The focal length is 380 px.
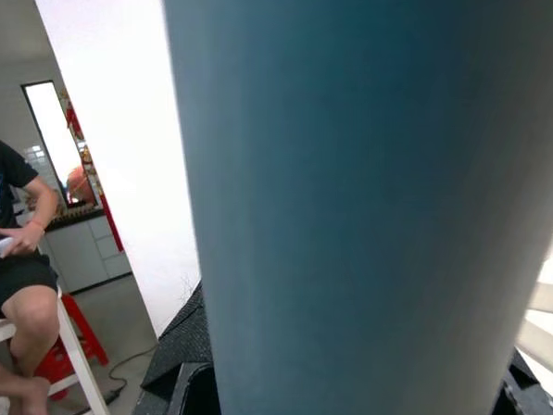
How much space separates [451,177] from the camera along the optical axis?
47 mm

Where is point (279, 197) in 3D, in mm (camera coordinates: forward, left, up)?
(50, 0, 1)

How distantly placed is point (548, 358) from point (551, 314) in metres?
0.07

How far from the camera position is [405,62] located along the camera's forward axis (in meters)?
0.04

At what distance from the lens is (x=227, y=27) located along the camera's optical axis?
0.154 feet

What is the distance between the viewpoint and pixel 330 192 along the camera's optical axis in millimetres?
49

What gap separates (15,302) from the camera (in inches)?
45.67

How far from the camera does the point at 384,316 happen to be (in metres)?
0.05

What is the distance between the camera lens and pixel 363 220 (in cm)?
5.0

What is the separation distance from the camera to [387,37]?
41 mm

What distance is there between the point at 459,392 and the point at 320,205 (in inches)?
1.57

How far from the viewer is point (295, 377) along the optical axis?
0.06 metres

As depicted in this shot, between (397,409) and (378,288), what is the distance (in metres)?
0.02

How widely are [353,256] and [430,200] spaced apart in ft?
0.04

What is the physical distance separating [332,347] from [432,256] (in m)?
0.02

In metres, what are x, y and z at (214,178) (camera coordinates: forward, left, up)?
(0.053, 0.009, 0.004)

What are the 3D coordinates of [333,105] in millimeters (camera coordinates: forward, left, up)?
(45, -7, 12)
